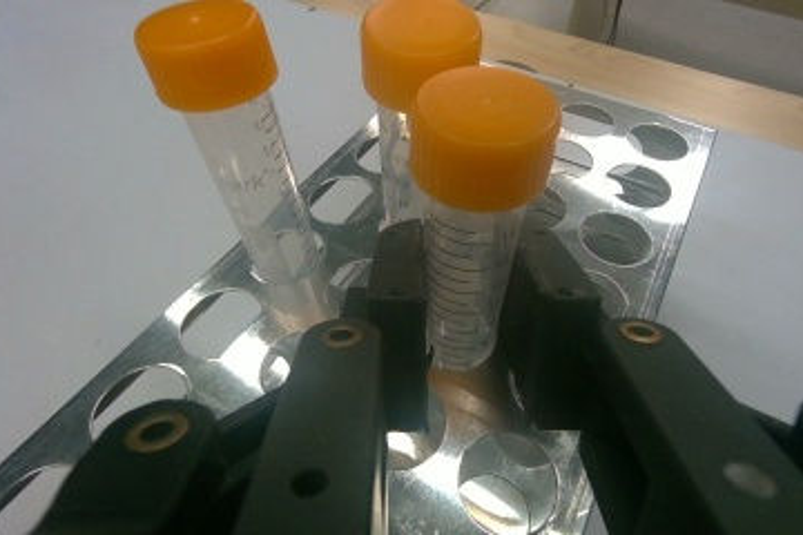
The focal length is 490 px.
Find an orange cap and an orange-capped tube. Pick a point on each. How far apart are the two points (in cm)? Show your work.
Orange cap: pixel (204, 45), depth: about 7.5 cm
Orange-capped tube: pixel (485, 112), depth: about 6.0 cm
Difference in the image plane: about 4.5 cm
Depth difference = 7.5 - 6.0 = 1.5 cm
Distance = sqrt(difference in the image plane^2 + depth difference^2) = sqrt(4.5^2 + 1.5^2) = 4.7 cm
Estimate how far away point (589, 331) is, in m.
0.077
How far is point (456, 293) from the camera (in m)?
0.083
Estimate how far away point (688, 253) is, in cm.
22.5
